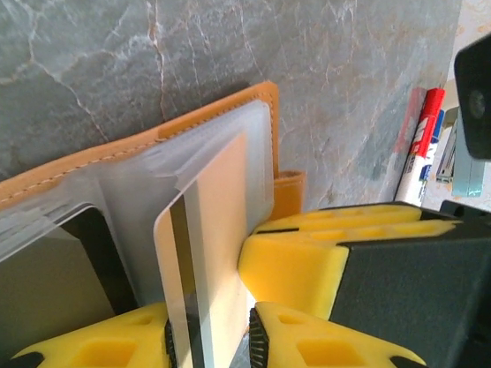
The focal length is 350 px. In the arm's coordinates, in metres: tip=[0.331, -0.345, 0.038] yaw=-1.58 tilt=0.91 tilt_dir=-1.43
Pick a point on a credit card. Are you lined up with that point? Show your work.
Credit card: pixel (219, 214)
Where the gripper would land if lowered straight down: (202, 310)
Gap right in the picture ≈ 0.011 m
Gap up in the picture ≈ 0.025 m
Picture right, in the arm's axes = (cos(yaw), sin(yaw)) = (cos(-1.58), sin(-1.58)) = (-0.009, -1.000)
Picture up, in the arm's axes = (-sin(yaw), cos(yaw)) = (1.000, -0.009)
Move = gap right × picture right + gap up × picture up = 0.011 × (-0.009, -1.000) + 0.025 × (1.000, -0.009) = (0.025, -0.011) m
Target = tip + move = (0.331, -0.345) + (0.025, -0.011) = (0.356, -0.356) m
Distance to move = √(0.025² + (-0.011)²) = 0.027 m
Lined up (within 0.02 m)? 0.027 ≥ 0.02, so no
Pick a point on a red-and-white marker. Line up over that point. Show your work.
Red-and-white marker: pixel (422, 144)
Where the gripper would land if lowered straight down: (202, 310)
Gap right in the picture ≈ 0.341 m
Gap up in the picture ≈ -0.012 m (as if seen from straight overhead; perspective puts the point's pixel above the landing spot)
Picture right, in the arm's axes = (cos(yaw), sin(yaw)) = (cos(-1.58), sin(-1.58)) = (-0.009, -1.000)
Picture up, in the arm's axes = (-sin(yaw), cos(yaw)) = (1.000, -0.009)
Move = gap right × picture right + gap up × picture up = 0.341 × (-0.009, -1.000) + (-0.012) × (1.000, -0.009) = (-0.015, -0.341) m
Target = tip + move = (0.331, -0.345) + (-0.015, -0.341) = (0.316, -0.686) m
Distance to move = √((-0.015)² + (-0.341)²) = 0.341 m
Lined up already (within 0.02 m)? 0.341 ≥ 0.02, so no
